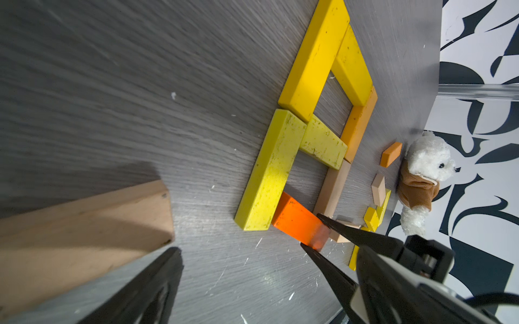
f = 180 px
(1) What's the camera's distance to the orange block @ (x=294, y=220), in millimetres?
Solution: 164 millimetres
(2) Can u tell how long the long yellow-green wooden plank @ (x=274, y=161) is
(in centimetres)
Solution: 8.7 centimetres
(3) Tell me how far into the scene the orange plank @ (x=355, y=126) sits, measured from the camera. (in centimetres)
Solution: 21.8 centimetres
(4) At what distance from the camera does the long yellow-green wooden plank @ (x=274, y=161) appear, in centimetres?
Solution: 13.4 centimetres
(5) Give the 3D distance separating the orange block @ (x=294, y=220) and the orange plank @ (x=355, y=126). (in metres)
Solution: 0.132 metres
